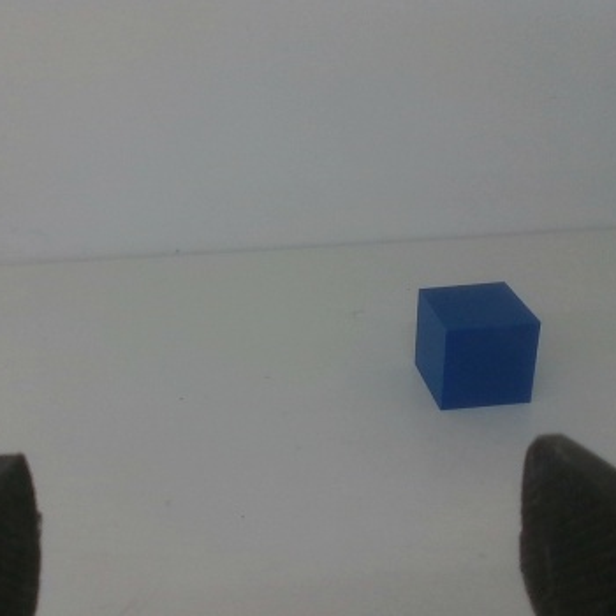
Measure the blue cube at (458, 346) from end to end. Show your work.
Real size ≈ 6.8 cm
Edge pixels: (416, 350), (537, 340)
Apparent size = √((537 - 416)² + (350 - 340)²) = 121 px
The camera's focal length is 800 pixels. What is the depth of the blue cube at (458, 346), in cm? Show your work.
Depth = focal length × real size / apparent size = 800 × 6.8 / 121 = 45.0 cm
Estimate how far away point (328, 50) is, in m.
0.570
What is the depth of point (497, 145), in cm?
61.4
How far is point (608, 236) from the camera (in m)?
0.640
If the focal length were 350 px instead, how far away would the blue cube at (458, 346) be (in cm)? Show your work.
Depth = focal length × real size / apparent size = 350 × 6.8 / 121 = 19.7 cm
